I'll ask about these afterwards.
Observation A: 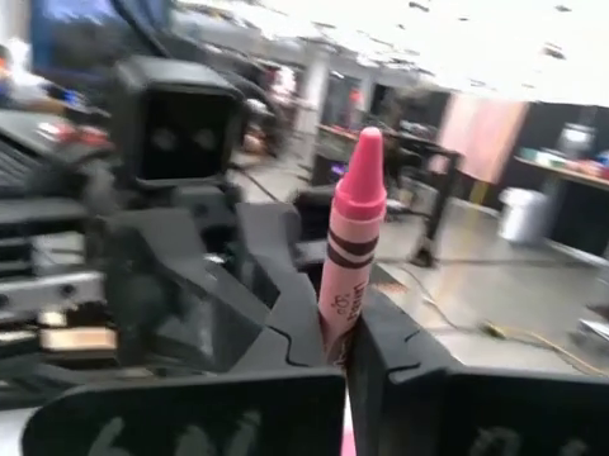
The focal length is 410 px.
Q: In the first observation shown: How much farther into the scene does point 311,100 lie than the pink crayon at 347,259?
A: Something like 5.161 metres.
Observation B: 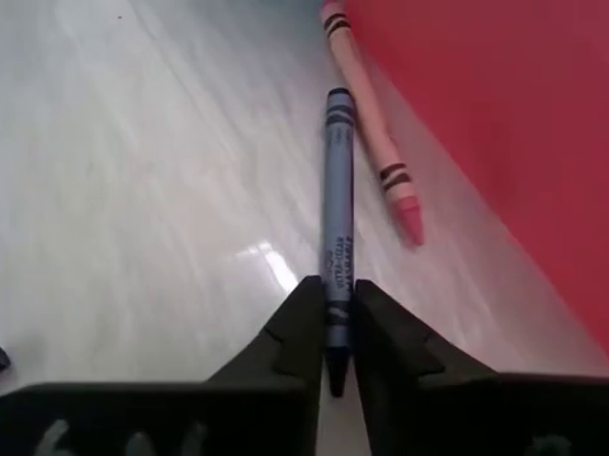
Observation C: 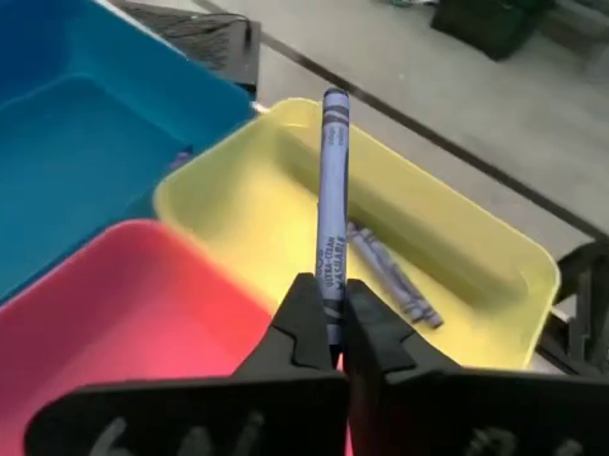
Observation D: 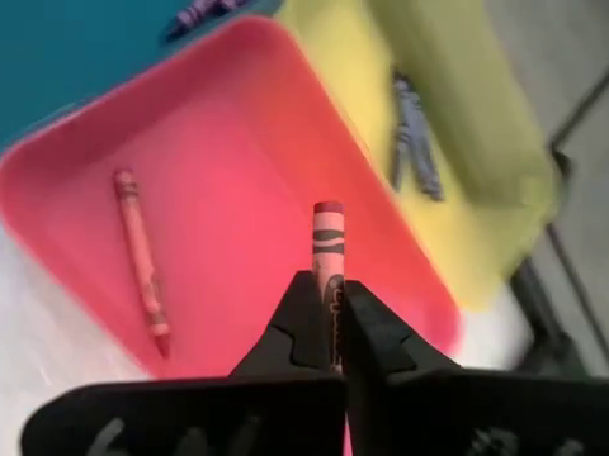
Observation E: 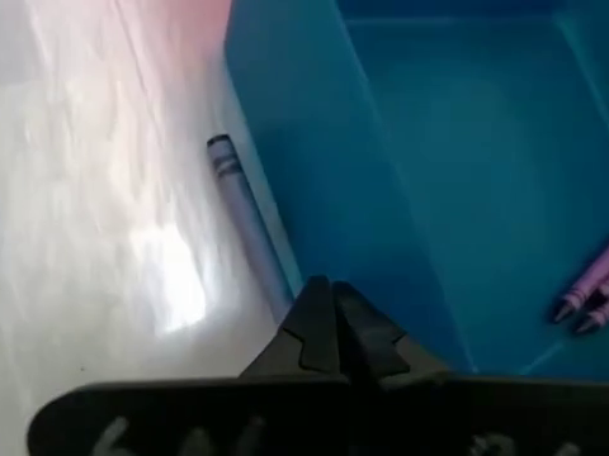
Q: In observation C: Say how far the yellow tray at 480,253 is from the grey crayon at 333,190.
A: Roughly 0.180 metres in a straight line.
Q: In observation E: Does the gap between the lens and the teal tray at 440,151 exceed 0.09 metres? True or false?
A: True.
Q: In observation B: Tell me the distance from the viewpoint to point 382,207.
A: About 0.111 metres.
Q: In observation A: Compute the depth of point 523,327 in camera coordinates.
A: I'd estimate 2.838 metres.
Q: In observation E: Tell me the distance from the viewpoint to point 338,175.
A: Roughly 0.107 metres.
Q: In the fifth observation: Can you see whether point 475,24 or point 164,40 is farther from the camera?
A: It's point 475,24.
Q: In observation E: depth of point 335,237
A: It's about 0.115 metres away.
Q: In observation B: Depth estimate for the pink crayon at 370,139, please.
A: It's roughly 0.112 metres from the lens.
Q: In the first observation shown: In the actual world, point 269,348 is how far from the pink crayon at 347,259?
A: Around 0.021 metres, point to point.
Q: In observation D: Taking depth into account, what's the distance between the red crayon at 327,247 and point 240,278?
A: About 0.113 metres.
